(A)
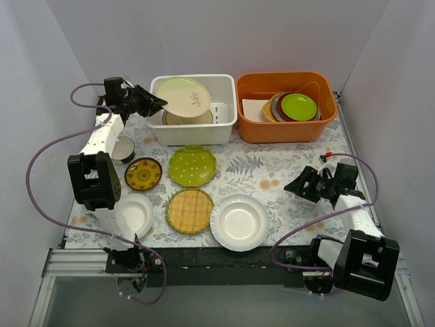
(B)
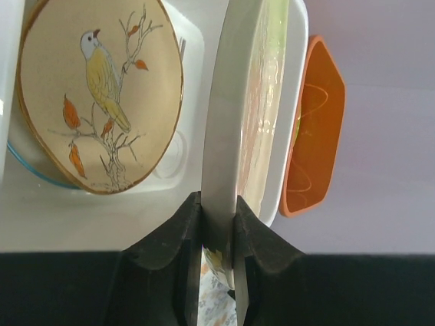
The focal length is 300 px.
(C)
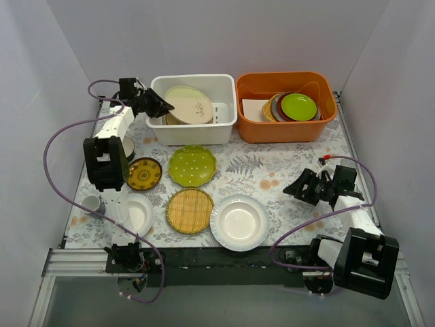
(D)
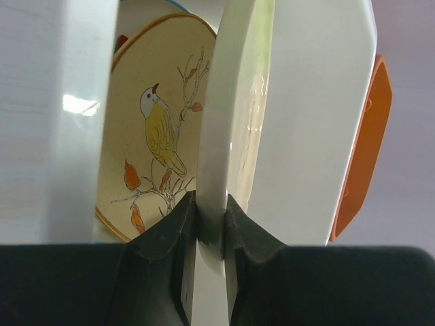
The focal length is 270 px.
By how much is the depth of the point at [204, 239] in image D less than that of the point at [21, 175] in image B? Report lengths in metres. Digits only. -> 0.111
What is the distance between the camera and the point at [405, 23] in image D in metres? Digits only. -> 0.648
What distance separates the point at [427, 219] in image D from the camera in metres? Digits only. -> 0.696
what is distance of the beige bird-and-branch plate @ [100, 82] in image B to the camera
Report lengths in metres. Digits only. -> 0.267
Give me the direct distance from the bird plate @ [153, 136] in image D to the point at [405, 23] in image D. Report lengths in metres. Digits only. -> 0.749
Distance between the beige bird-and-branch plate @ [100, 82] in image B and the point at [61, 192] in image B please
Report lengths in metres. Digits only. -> 0.106
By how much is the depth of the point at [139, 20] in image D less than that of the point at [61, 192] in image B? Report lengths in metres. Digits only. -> 0.088
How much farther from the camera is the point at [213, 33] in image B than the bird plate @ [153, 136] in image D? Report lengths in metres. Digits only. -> 0.187
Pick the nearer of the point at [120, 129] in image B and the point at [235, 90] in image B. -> point at [235, 90] in image B
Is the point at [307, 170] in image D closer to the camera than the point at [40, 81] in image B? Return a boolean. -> false
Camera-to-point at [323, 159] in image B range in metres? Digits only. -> 0.734
